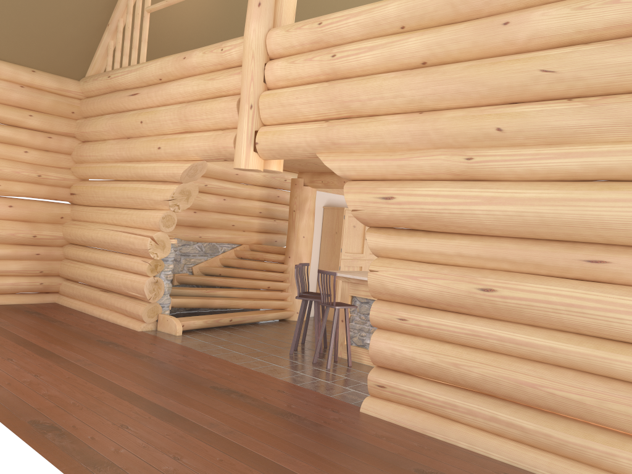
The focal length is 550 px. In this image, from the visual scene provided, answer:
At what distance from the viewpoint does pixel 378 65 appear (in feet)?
20.0

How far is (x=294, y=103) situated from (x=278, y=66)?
2.18 ft

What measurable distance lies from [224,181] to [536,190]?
7.71m

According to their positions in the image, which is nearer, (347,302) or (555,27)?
(555,27)

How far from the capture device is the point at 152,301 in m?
8.82

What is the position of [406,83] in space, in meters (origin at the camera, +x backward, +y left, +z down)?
(-5.69, -0.94, -1.60)

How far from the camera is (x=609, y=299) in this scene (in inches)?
170

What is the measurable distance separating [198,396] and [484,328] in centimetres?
301

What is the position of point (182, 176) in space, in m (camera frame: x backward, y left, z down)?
(-8.38, 2.04, -0.92)

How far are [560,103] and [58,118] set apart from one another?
920cm

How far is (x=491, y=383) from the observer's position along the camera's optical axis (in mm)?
4891

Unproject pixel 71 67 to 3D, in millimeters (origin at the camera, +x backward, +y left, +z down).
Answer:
(-10546, 4703, -3264)

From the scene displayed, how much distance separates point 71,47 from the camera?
33.7 feet

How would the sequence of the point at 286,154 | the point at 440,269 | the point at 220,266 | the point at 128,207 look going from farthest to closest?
the point at 220,266
the point at 128,207
the point at 286,154
the point at 440,269

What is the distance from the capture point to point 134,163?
30.6 feet

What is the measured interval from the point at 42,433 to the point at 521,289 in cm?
420

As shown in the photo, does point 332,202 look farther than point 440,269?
Yes

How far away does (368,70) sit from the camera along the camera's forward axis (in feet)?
20.4

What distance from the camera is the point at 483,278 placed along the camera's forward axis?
5048 mm

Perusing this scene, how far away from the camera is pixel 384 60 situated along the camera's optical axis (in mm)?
6026

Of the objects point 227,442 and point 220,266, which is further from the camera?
point 220,266

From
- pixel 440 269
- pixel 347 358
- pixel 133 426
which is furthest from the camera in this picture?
pixel 347 358

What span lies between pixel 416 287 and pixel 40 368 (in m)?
4.35
